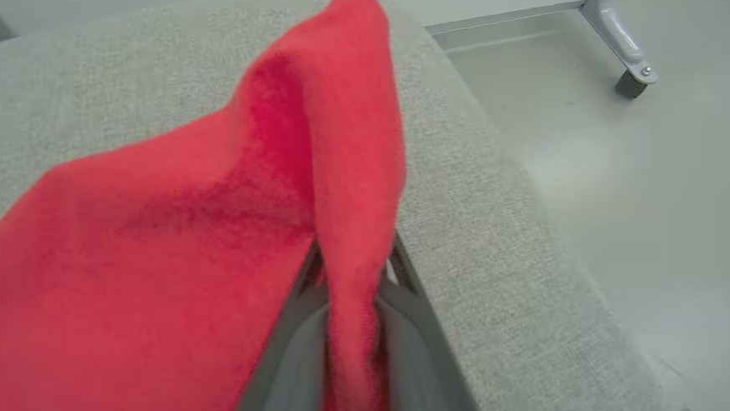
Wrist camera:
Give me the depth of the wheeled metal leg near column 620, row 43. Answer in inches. 31.2 inches or so.
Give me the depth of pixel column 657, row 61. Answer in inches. 34.2 inches or so.
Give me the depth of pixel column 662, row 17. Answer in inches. 34.6 inches or so.
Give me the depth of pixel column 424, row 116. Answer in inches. 10.0 inches or so.
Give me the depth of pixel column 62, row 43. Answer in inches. 9.7 inches or so.
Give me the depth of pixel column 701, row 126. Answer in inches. 30.8 inches or so.
